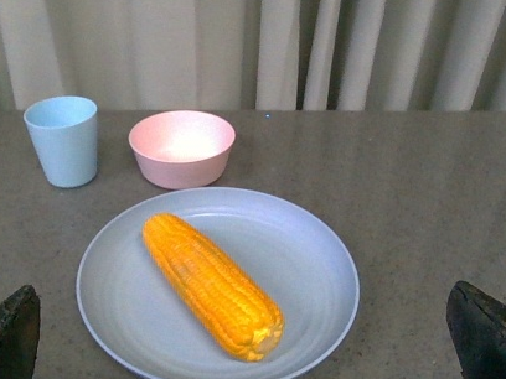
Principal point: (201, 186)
From the spot where the gripper fingertips meet, where is the corn? I want three numbers in m, along the camera axes x right, y down, z forward.
(0.011, 0.059, 0.251)
